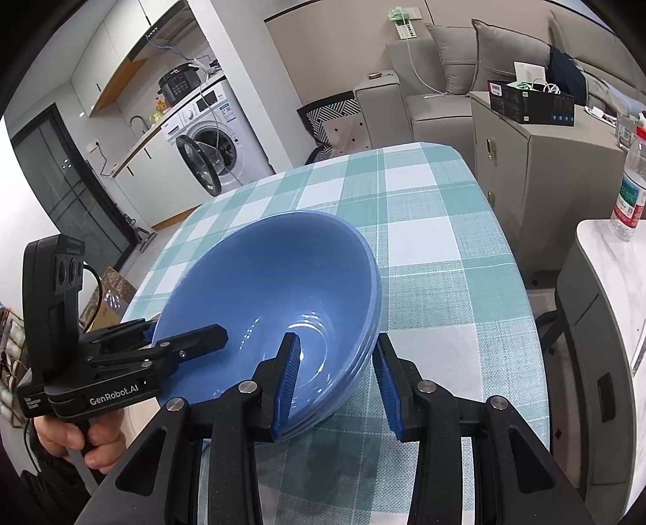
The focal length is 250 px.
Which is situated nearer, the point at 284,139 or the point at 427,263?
the point at 427,263

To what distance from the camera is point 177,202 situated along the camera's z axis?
70.37 inches

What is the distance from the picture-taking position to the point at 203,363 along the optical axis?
0.165 metres

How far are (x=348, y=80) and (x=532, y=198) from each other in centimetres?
150.1

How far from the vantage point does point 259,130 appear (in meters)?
1.168

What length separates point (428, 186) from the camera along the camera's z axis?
0.320 meters

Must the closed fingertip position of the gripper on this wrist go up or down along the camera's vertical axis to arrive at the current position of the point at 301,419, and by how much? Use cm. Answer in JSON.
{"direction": "down", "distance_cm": 2.2}

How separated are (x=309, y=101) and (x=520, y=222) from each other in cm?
164.3

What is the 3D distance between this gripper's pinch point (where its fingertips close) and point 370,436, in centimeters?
8.7

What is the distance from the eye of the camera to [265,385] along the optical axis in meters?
0.080

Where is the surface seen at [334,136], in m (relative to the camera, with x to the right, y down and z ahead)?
(-0.003, -1.059, 1.616)

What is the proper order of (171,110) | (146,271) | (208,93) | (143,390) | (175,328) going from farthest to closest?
(146,271)
(171,110)
(208,93)
(175,328)
(143,390)

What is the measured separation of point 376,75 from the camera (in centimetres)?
80.4

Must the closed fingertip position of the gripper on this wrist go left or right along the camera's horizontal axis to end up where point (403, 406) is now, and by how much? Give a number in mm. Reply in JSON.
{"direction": "right", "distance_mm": 21}

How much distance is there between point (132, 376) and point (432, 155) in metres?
0.483

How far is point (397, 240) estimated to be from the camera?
272mm

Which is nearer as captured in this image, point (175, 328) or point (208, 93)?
point (175, 328)

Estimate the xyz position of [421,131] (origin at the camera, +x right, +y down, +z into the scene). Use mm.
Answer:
(348, -593, 821)

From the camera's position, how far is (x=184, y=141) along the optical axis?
102.0 centimetres

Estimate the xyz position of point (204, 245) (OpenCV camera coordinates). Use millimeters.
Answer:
(-257, -66, 437)

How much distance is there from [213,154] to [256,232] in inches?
52.56

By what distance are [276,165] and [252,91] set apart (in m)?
0.499

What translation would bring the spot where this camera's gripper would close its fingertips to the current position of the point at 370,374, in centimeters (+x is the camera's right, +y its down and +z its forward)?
(2.7, 4.0, 5.8)

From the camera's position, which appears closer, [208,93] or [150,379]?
[150,379]

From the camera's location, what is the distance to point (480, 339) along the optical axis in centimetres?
17.1

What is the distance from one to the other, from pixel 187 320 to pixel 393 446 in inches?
7.33

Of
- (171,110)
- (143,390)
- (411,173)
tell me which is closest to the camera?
(143,390)
